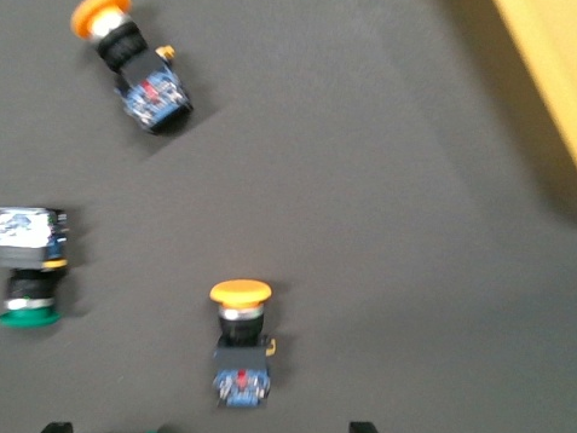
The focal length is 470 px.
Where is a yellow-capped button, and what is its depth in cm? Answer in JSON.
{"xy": [242, 293], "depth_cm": 29.6}
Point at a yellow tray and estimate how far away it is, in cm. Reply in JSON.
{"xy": [561, 23], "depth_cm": 28.2}
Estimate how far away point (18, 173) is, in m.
0.32
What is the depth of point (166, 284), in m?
0.33
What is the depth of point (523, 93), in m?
0.29
